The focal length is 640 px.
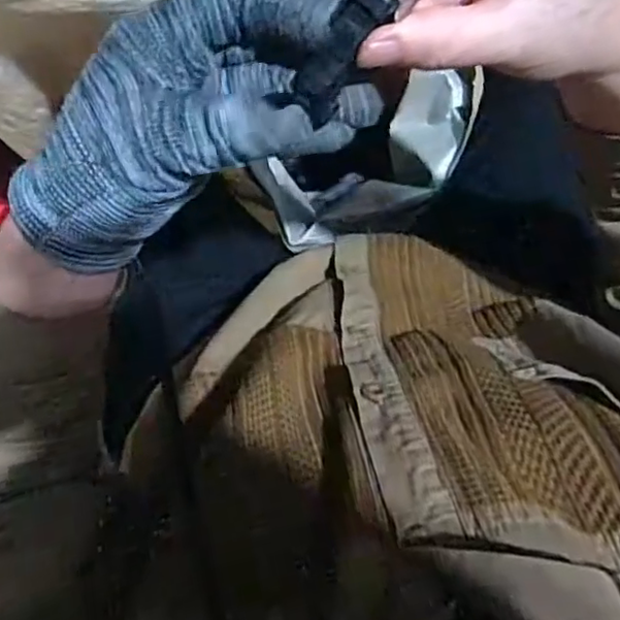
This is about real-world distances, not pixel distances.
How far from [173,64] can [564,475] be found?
20.3 centimetres

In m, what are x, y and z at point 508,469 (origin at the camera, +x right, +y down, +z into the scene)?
(0.072, 0.056, 0.266)

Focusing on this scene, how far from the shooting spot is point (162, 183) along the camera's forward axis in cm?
20.2

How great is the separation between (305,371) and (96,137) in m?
0.192

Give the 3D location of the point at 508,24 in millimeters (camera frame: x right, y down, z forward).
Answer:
(63, -92, 195)

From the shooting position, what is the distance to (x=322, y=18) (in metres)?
0.189

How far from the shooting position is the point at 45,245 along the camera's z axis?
216 mm

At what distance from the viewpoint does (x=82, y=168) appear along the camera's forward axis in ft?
0.656

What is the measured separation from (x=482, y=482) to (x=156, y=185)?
0.503 ft

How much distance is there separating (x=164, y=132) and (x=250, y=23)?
0.158 ft

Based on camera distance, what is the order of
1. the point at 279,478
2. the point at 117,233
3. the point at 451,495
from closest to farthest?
the point at 117,233, the point at 451,495, the point at 279,478

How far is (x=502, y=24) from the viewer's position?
0.639 feet

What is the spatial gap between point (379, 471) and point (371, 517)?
21mm

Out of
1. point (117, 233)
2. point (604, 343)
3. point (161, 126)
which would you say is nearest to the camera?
point (161, 126)

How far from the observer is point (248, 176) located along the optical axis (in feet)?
1.841

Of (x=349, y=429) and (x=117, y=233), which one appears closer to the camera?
(x=117, y=233)

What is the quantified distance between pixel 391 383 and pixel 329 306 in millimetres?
115

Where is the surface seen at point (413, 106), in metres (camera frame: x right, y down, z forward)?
(0.104, -0.209, 0.633)

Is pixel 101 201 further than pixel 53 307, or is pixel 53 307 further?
pixel 53 307

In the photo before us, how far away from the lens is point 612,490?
0.251 m

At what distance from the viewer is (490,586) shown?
8.42 inches

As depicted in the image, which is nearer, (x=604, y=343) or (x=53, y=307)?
(x=53, y=307)

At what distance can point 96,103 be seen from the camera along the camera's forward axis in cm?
19.4
